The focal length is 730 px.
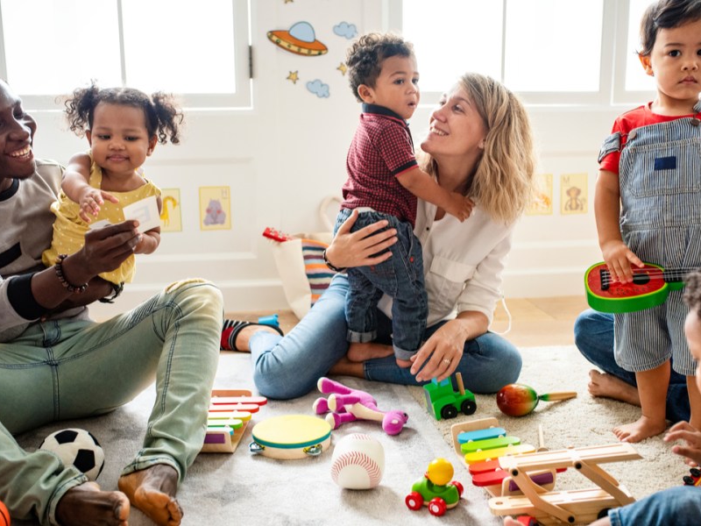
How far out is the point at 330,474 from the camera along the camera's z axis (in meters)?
1.54

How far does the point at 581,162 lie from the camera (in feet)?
10.6

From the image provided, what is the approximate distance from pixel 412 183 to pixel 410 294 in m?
0.29

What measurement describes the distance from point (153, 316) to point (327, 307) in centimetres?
61

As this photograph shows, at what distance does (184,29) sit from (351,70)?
48.6 inches

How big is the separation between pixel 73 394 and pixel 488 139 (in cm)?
119

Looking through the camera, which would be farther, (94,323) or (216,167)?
(216,167)

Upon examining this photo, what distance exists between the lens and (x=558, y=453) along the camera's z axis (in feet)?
4.34

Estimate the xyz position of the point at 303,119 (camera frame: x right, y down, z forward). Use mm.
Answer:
(-194, -594, 3042)

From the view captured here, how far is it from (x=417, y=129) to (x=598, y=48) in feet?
2.95

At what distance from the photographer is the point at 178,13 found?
2.98m

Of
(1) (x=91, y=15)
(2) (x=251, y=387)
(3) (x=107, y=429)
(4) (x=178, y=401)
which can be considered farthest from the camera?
(1) (x=91, y=15)

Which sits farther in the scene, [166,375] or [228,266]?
[228,266]

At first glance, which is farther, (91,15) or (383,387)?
(91,15)

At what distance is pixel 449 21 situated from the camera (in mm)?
3129

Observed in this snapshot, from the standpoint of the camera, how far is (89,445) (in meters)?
1.49

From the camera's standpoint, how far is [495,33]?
124 inches

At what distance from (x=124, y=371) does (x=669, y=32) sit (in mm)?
1441

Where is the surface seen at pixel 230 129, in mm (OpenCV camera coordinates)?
(-488, -546, 3003)

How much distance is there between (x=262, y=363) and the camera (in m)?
2.03

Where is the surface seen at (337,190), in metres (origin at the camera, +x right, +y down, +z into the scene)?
(-0.05, -0.31, 3.12)

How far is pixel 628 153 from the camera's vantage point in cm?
170

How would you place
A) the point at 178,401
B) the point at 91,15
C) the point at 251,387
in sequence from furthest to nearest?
the point at 91,15 → the point at 251,387 → the point at 178,401
